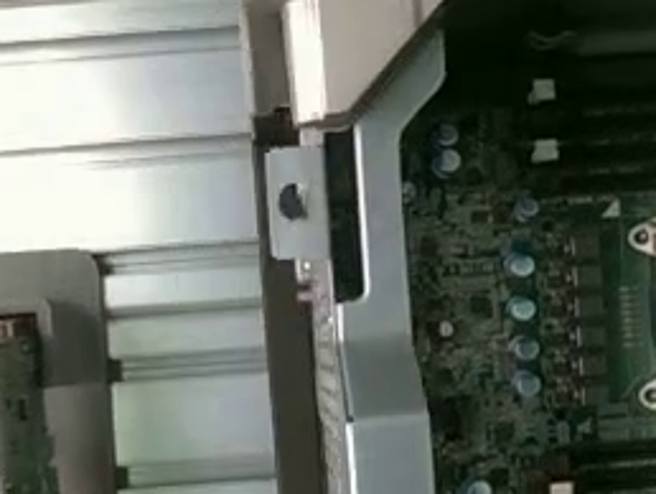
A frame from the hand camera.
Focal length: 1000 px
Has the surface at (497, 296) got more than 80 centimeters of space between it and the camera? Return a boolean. false
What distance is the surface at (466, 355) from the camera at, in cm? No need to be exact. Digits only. 35
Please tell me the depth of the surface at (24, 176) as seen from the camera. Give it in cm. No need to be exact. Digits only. 37
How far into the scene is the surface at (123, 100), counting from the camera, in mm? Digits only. 374
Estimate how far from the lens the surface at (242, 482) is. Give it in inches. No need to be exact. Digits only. 14
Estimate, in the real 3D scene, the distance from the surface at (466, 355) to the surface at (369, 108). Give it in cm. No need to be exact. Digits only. 15
